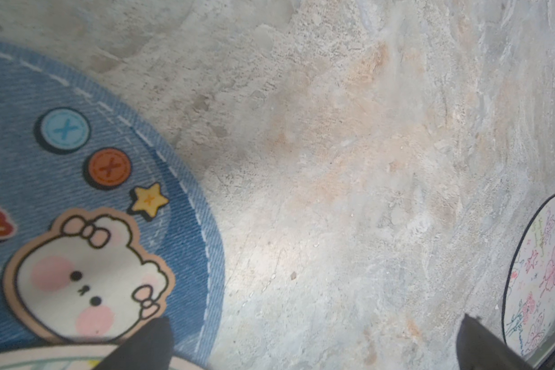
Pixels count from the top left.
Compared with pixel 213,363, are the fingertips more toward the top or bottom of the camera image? top
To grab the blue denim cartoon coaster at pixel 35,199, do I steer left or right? left
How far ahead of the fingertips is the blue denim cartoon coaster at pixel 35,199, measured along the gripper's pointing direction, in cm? 1.9 cm
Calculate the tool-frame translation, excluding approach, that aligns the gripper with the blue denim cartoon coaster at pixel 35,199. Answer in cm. left 9.2 cm, up 3.0 cm
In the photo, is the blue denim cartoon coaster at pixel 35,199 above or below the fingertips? above
